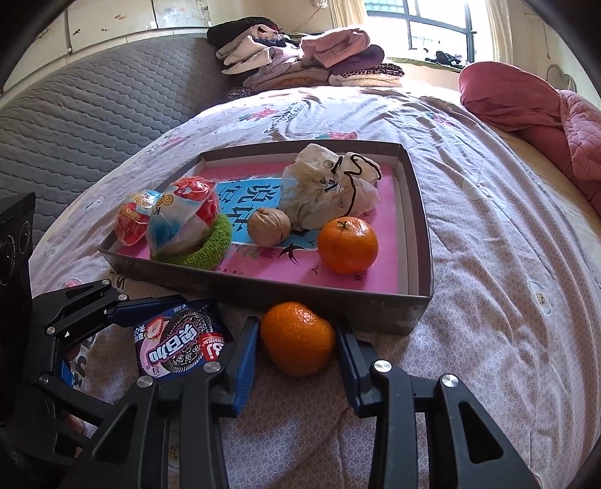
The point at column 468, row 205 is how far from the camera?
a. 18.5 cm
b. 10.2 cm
a
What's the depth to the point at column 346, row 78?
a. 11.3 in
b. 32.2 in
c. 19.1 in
b
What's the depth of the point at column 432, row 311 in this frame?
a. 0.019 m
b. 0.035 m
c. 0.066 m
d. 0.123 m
d
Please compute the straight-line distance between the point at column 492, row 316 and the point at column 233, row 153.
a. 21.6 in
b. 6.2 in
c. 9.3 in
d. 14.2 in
d
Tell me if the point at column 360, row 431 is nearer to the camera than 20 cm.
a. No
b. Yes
b
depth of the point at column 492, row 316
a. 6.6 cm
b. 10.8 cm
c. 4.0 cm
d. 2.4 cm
b
